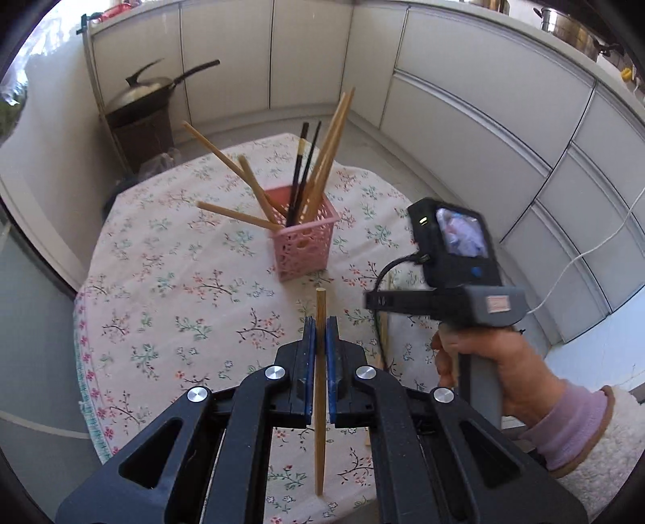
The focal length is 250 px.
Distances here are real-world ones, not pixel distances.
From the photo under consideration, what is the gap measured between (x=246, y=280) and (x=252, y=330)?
7.2 centimetres

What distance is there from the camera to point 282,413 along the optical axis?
6.5 cm

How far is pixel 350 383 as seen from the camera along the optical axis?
76mm

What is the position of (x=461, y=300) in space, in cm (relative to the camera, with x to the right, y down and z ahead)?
(8.7, 2.3, 13.7)

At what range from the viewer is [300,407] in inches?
2.64

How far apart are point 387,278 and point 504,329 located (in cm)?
21.3

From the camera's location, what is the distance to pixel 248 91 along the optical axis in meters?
0.946

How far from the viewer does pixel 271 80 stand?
3.102ft

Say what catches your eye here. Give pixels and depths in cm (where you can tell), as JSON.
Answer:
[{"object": "wooden chopstick", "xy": [320, 387]}, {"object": "pink perforated holder", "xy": [306, 246], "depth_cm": 27.7}]

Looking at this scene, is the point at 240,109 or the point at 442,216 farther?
the point at 240,109

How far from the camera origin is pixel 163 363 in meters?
0.237

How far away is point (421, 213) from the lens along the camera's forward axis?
0.191m

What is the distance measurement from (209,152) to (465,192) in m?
1.059

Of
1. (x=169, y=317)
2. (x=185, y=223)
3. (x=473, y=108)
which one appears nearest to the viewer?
(x=169, y=317)

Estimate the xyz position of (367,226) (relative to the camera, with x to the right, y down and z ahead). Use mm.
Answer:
(73, -60, 393)

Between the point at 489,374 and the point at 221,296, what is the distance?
302 millimetres

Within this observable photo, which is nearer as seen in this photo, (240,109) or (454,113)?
(454,113)

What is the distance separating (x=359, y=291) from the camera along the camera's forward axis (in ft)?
1.069
